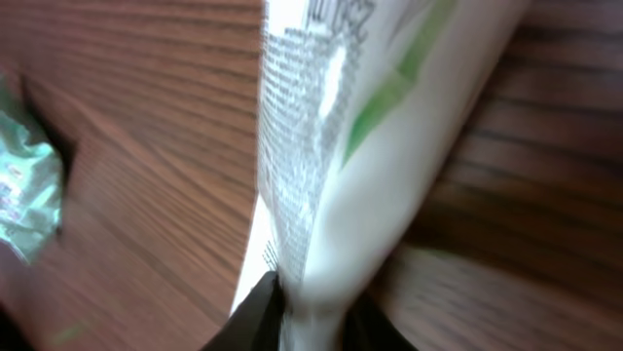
So how far away from us is the surface at x=75, y=158 in this picture? (in mm) Format: JSON
Answer:
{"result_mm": 211}
Can you tell me whether the surface at x=215, y=285 or the surface at x=54, y=52 is closer to the camera? Format: JSON
Answer:
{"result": "surface at x=215, y=285"}
How far is the surface at x=215, y=285 away from the surface at x=550, y=237? (in mm) Format: JSON
Answer:
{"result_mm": 145}
Need depth of the surface at x=550, y=237 from the camera. (in mm) Format: JSON
Answer:
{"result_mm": 84}
Camera distance of the surface at x=485, y=176? (in mm) Format: JSON
Answer:
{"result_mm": 88}
Along the viewing direction, how far away is the surface at x=270, y=332? (in mm) Format: JSON
Answer:
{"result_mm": 74}
At what distance from the camera does the surface at x=483, y=46 appear? (in mm) Format: JSON
Answer:
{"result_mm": 77}
